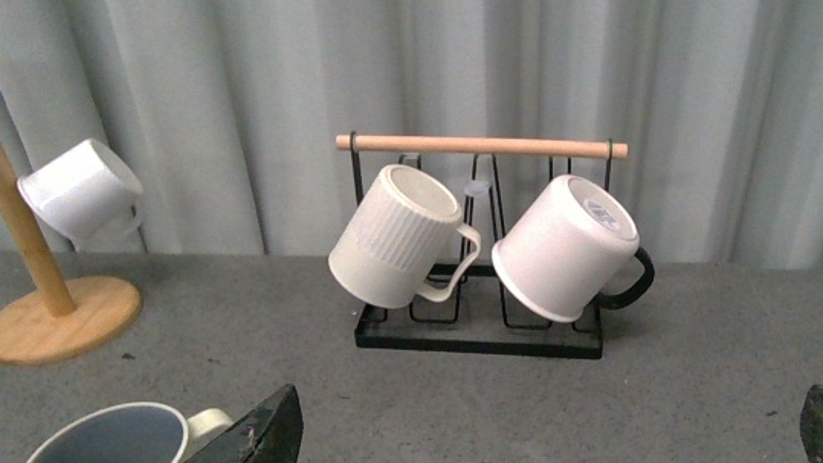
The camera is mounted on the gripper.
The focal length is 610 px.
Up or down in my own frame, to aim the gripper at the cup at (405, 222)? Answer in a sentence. For pointing at the cup at (405, 222), the required vertical shift in the gripper frame is down.
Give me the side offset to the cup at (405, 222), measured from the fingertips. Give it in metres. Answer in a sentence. The left/right gap between the gripper fingers and the cup at (405, 222) measures 0.074 m left.
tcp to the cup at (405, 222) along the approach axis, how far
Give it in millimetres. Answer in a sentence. The forward distance from the fingertips along the tool axis to the cup at (405, 222) is 346 mm.
